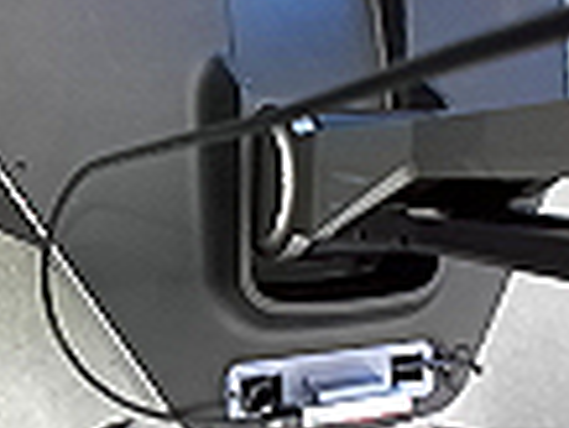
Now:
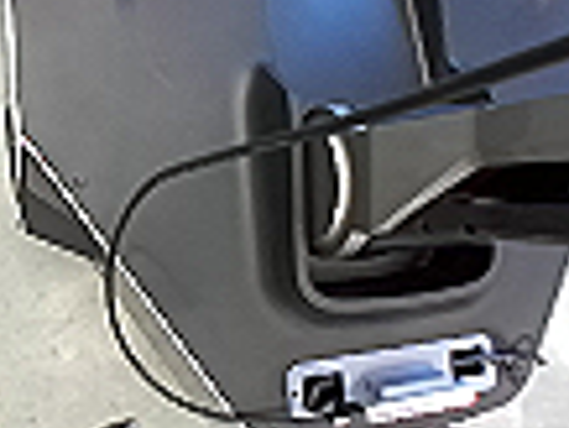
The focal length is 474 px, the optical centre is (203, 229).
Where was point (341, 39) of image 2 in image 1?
out of view
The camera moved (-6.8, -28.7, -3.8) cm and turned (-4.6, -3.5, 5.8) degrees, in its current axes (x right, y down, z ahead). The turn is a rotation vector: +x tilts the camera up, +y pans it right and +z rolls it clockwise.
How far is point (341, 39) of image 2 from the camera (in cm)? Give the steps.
In image 1: out of view, so can't triangulate
Estimated depth ≈ 49.1 cm
